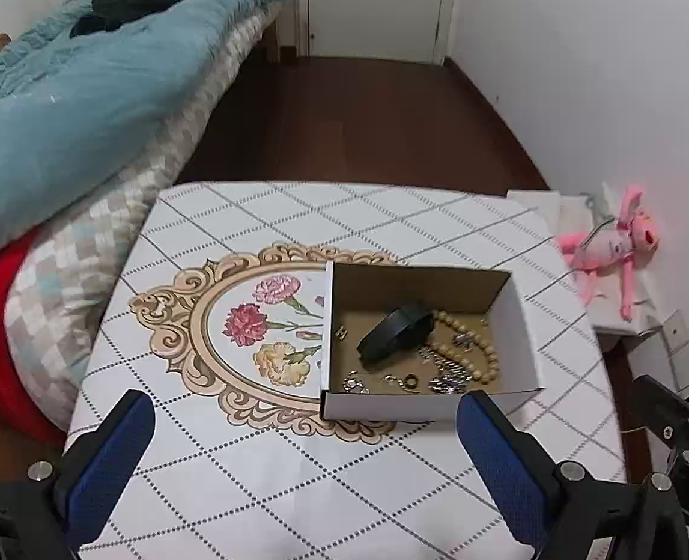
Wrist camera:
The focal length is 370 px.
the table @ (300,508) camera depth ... 250 millimeters
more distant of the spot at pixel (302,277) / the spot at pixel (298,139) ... the spot at pixel (298,139)
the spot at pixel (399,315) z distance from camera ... 310 millimeters
